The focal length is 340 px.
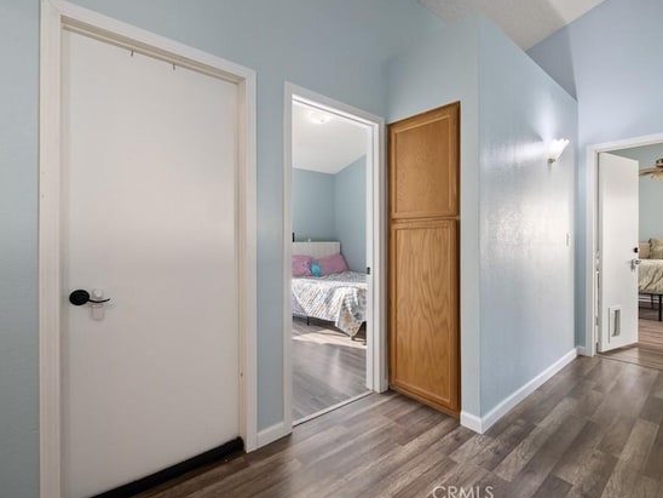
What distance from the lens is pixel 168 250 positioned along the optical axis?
1.72 m

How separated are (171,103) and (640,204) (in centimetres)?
833

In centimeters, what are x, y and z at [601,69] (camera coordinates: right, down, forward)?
(275, -182, 324)

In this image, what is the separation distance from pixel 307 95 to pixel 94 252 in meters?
1.46

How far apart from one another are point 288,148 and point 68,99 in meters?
1.02

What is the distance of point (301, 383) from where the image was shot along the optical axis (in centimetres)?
279

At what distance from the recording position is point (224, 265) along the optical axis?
190 cm

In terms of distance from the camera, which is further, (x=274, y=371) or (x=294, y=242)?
(x=294, y=242)

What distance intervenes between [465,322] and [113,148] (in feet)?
6.96

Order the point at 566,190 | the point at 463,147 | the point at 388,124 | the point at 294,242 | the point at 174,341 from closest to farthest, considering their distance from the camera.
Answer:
the point at 174,341 → the point at 463,147 → the point at 388,124 → the point at 566,190 → the point at 294,242

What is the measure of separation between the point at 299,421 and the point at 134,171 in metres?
1.75

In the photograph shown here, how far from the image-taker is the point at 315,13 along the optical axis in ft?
7.15

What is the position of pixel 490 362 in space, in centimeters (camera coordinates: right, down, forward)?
(102, 73, 210)

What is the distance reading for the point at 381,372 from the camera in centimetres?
261

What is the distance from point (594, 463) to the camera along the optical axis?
67.0 inches

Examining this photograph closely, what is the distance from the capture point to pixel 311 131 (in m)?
5.06

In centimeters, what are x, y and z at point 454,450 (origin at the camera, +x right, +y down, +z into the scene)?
(69, 113, 186)

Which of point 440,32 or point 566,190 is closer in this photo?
point 440,32

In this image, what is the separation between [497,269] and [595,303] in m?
2.05

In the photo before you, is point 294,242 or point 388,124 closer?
point 388,124

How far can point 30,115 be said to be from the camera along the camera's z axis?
53.0 inches

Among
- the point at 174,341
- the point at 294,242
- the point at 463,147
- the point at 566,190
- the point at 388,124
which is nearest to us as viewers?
the point at 174,341

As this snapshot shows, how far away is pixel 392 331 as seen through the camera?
2.61m
